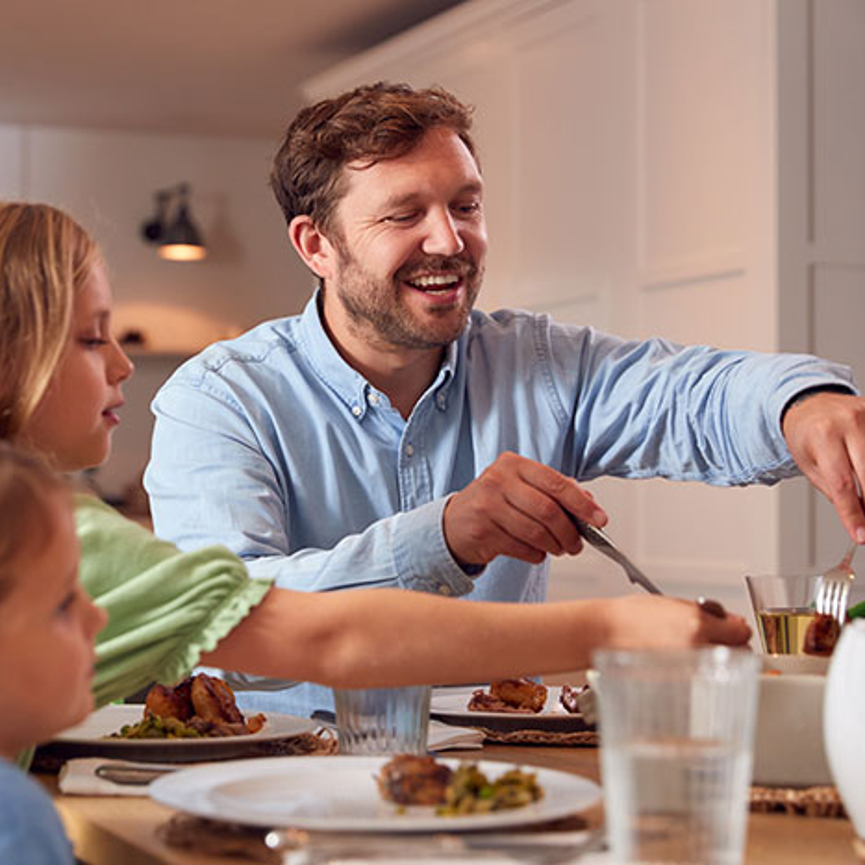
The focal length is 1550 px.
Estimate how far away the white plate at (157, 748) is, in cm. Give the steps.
Edges: (39, 752), (320, 724)
Real size ≈ 22.2 cm
Size in the image = √((320 − 39)² + (752 − 724)²) = 282 px
Depth = focal length × real size / size in the image = 1550 × 22.2 / 282 = 122.0 cm
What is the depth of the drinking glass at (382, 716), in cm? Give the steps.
Edges: (335, 721), (429, 721)
Real size ≈ 7.0 cm
Size in the image = 429 − 335 = 94 px
Depth = focal length × real size / size in the image = 1550 × 7.0 / 94 = 115.4 cm
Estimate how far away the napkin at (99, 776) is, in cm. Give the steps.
Edges: (59, 772), (160, 775)
Real size ≈ 7.0 cm
Size in the image = √((160 − 59)² + (775 − 772)²) = 101 px
Depth = focal length × real size / size in the image = 1550 × 7.0 / 101 = 107.4 cm
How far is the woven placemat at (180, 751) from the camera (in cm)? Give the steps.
Edges: (31, 759), (332, 734)
Real size ≈ 24.3 cm
Size in the image = √((332 − 31)² + (759 − 734)²) = 302 px
Depth = focal length × real size / size in the image = 1550 × 24.3 / 302 = 124.7 cm
